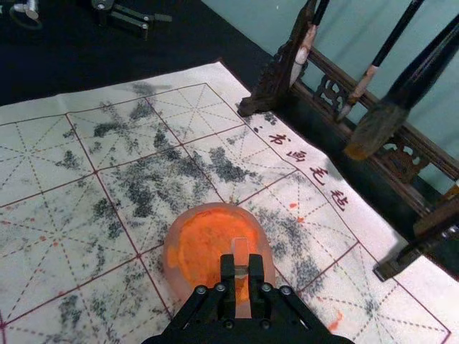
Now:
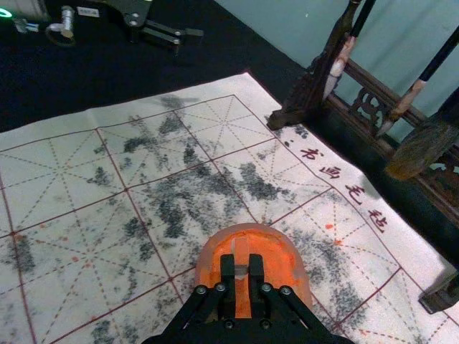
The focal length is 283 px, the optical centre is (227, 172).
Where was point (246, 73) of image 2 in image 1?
[218, 62]
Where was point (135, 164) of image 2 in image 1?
[105, 148]
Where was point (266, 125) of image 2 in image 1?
[236, 112]
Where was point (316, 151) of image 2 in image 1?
[284, 137]
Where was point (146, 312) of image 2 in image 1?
[114, 286]
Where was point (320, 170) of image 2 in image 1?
[287, 154]
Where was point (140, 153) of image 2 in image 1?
[111, 138]
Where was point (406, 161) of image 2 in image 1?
[361, 142]
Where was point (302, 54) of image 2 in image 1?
[273, 45]
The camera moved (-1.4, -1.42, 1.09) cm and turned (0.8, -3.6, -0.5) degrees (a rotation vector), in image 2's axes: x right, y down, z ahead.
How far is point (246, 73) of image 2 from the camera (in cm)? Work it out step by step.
In image 1: (218, 62)
Lens distortion: small
Corrected for the turn = (218, 62) rotated by (-0.8, 3.6, 0.5) degrees = (237, 67)
Parallax in x = 237 − 246 = -9 px, too small to triangulate
Depth by eye ≈ 45.4 cm
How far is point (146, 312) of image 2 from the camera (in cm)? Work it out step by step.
In image 1: (114, 286)
Lens distortion: small
Corrected for the turn = (114, 286) rotated by (-0.8, 3.6, 0.5) degrees = (133, 287)
Parallax in y = 287 − 312 = -25 px
Pixels from centre = 287 − 172 = 115 px
Depth = (focal length × move down − pixels from centre × move ahead) ÷ parallax = (283 × (-1.42) − 115 × 1.09) ÷ (-25) = (-401.86 − 125.35) ÷ (-25) = -527.21 ÷ (-25) = 21.1 cm
